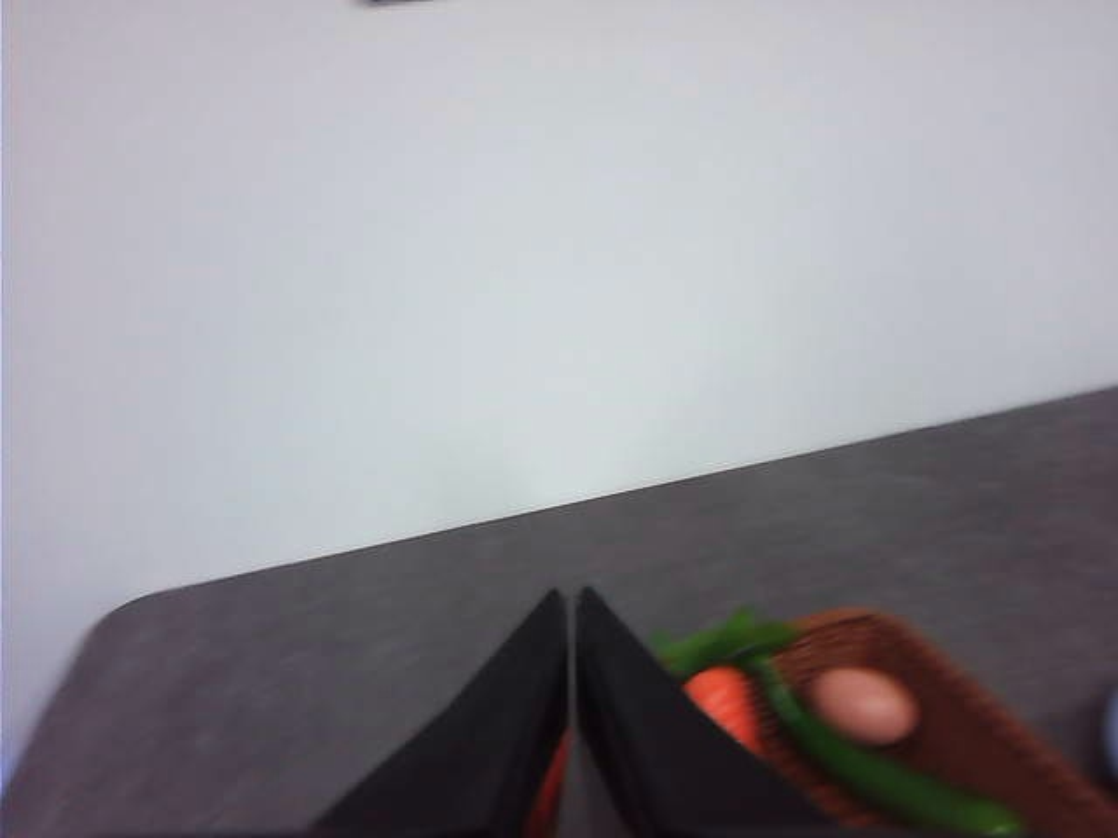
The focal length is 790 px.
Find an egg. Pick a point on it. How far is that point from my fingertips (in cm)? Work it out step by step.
Where the fingertips would meet: pixel (578, 610), depth ~ 12.3 cm
Egg: pixel (867, 706), depth ~ 46.6 cm
Ahead = object depth - fingertip depth = 46.6 - 12.3 = 34.3 cm
Right of the fingertips ~ 17.1 cm
Down from the fingertips ~ 13.8 cm
Total distance = sqrt(ahead**2 + right**2 + down**2) = sqrt(34.3**2 + 17.1**2 + 13.8**2) = 40.7 cm
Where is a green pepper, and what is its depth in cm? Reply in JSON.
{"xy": [905, 793], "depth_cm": 41.8}
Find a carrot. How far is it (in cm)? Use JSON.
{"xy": [720, 690], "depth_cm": 46.0}
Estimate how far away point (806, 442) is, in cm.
85.7
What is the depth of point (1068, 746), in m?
0.477
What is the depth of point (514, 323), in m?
0.731
